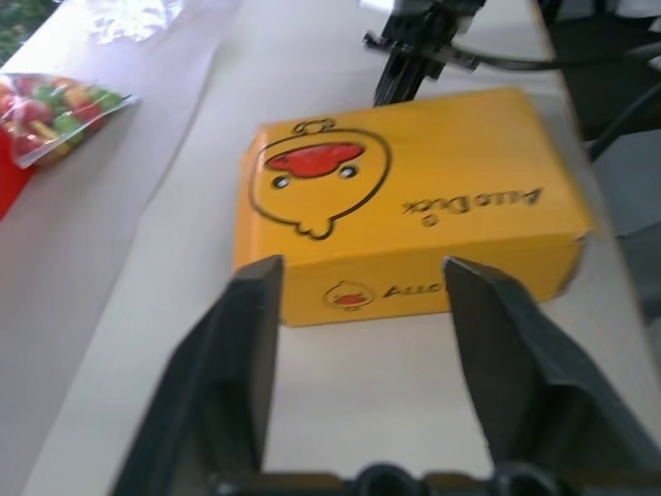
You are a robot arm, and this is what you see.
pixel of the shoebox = <413, 197>
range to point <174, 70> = 48.2 centimeters
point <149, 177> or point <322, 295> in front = point <322, 295>
